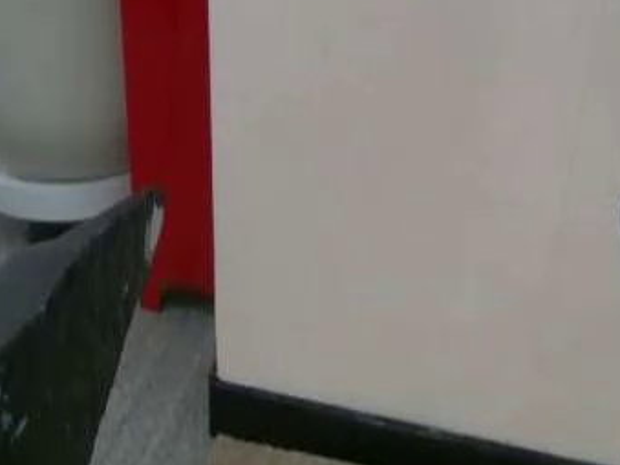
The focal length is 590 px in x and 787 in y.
[INFO] less depth (the red panel at x=160, y=43 vs the surface at x=606, y=271): surface at x=606, y=271
[INFO] depth to the surface at x=156, y=429 (cm): 71.8
[INFO] more distant: the surface at x=220, y=313 or the surface at x=255, y=66: surface at x=220, y=313
[INFO] spatial distance the surface at x=255, y=66 to the red panel at x=160, y=43 (cm): 20.4
